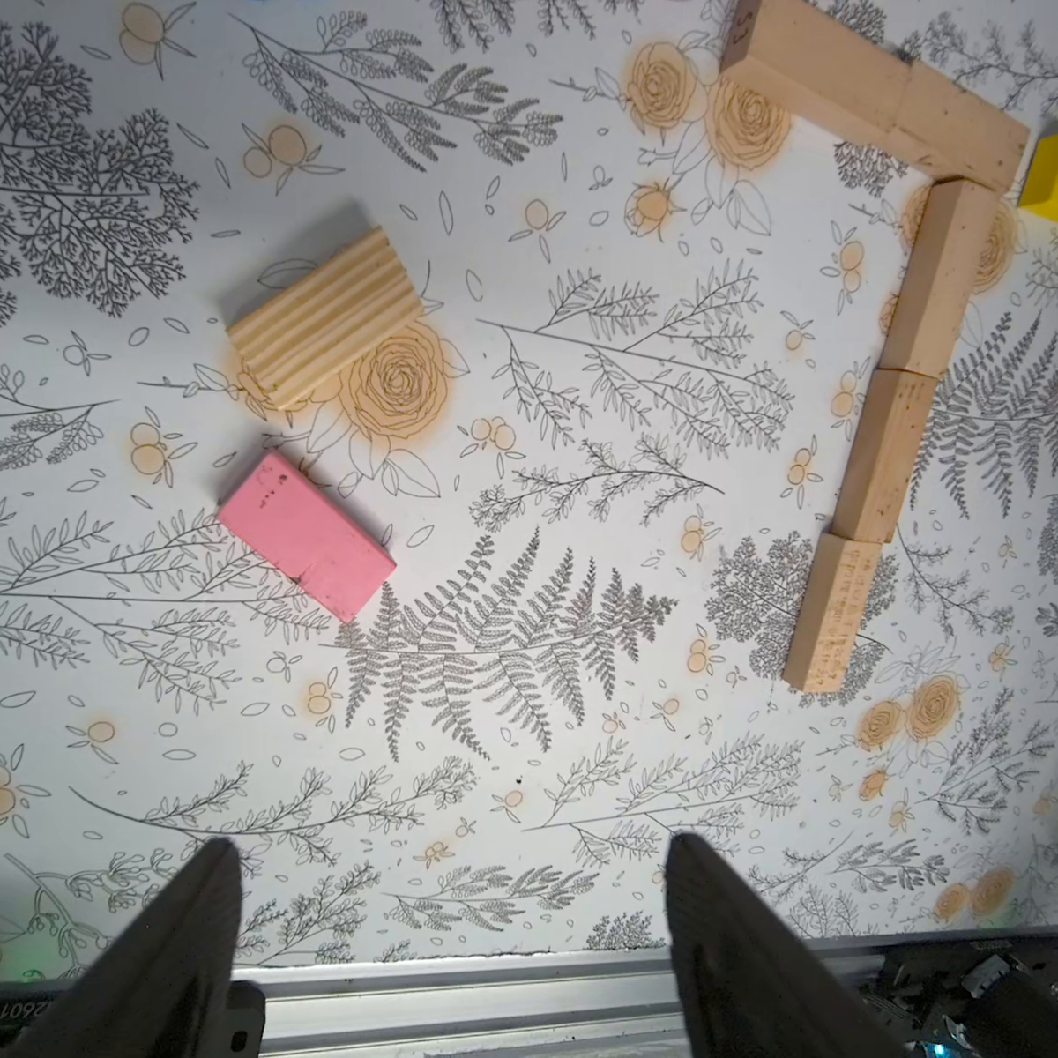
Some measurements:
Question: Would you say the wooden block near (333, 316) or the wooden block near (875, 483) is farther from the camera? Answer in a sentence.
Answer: That would be the wooden block near (875, 483).

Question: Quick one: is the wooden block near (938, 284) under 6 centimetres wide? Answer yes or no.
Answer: yes

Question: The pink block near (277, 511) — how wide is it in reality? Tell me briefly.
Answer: Around 2.9 centimetres, I'd say.

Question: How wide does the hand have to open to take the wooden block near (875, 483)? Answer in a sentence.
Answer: I'd estimate 2.8 centimetres.

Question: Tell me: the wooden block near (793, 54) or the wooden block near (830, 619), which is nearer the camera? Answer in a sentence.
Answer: The wooden block near (793, 54) is nearer.

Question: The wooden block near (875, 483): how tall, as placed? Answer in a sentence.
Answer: It's 1.5 centimetres tall.

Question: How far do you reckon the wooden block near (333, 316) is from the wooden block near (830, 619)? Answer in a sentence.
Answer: The distance is about 26.6 centimetres.

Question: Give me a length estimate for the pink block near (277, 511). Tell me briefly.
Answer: Roughly 5.9 centimetres.

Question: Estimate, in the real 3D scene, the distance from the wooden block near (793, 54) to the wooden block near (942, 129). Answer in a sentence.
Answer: I'd say 8.0 centimetres.

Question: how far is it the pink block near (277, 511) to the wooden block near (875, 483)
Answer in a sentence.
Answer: I'd say 26.9 centimetres.

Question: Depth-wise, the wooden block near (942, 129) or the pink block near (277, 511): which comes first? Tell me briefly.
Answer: the pink block

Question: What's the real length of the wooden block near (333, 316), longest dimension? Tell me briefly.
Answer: Maybe 6.0 centimetres.

